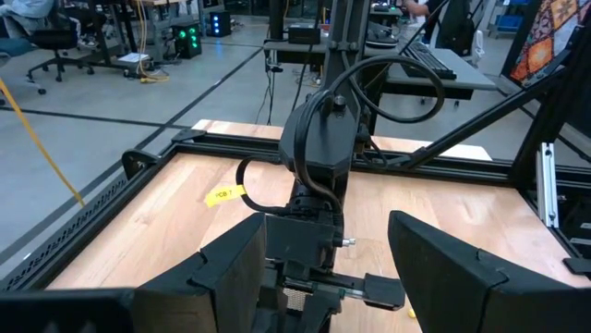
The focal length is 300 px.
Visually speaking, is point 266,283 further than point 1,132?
No

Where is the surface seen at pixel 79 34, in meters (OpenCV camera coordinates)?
(-2.757, -1.701, 3.730)

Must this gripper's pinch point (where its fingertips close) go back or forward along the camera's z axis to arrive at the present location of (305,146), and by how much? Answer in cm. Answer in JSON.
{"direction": "forward", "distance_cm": 12.1}

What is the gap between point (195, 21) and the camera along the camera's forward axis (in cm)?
462.5

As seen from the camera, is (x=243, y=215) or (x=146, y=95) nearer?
(x=243, y=215)

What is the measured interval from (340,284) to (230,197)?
1.077ft

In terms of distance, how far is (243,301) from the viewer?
0.256 ft

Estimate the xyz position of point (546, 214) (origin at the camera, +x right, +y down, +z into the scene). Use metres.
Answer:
(0.441, 0.079, 0.524)

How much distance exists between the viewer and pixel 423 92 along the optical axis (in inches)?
39.79

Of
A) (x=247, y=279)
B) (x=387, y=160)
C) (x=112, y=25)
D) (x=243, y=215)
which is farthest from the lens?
(x=112, y=25)

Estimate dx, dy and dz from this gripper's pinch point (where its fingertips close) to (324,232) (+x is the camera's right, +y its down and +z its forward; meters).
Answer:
(0.010, 0.029, 0.116)

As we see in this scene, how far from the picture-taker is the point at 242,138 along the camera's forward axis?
702mm

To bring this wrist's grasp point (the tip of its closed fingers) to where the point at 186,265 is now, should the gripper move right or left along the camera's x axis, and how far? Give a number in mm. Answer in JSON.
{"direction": "left", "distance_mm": 35}

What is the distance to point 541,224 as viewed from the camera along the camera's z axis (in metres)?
0.517

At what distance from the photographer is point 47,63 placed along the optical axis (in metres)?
3.611

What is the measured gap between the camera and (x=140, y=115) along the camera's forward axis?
2794mm

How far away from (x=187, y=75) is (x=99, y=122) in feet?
4.901

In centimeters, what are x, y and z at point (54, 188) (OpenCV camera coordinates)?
(-153.1, 11.8, 185.2)

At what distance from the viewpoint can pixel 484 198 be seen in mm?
571

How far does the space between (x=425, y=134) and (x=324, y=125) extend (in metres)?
2.473

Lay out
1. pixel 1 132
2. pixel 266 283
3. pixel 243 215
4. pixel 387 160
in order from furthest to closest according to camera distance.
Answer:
pixel 1 132
pixel 387 160
pixel 243 215
pixel 266 283

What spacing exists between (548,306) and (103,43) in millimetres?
4640

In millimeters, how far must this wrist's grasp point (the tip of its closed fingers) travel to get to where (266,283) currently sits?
171

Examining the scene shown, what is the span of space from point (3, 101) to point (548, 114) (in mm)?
4127

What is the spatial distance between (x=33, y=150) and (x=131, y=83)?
5.150 ft

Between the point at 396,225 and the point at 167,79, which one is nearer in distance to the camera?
the point at 396,225

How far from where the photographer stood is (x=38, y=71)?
3803 millimetres
